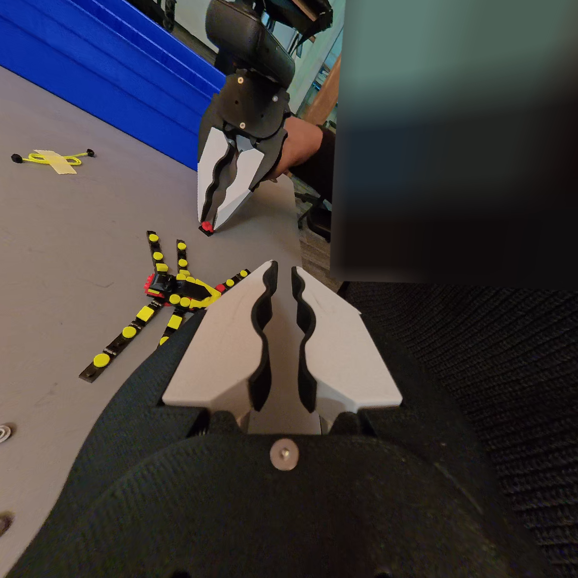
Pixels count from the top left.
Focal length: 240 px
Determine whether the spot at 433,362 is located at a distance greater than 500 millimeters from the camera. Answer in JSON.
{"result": false}
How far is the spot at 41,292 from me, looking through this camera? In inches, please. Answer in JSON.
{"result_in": 6.4}
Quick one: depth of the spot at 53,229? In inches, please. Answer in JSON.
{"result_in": 7.6}
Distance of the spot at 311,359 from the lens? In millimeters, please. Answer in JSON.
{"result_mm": 76}
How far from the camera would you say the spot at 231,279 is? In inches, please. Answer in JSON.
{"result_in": 10.1}
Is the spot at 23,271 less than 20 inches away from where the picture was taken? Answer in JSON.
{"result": true}
